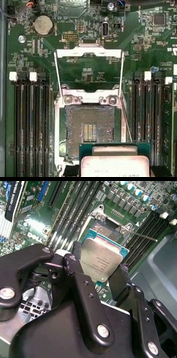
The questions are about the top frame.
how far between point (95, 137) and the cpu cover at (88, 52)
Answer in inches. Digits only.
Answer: 3.5
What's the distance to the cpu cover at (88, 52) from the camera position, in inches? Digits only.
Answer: 10.2
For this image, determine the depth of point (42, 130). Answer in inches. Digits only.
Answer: 10.4
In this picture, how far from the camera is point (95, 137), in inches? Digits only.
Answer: 10.2
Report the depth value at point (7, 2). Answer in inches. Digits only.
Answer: 10.4
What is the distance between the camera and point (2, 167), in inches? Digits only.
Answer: 10.6
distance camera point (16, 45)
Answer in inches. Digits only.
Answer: 10.4
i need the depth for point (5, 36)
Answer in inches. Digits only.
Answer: 10.4
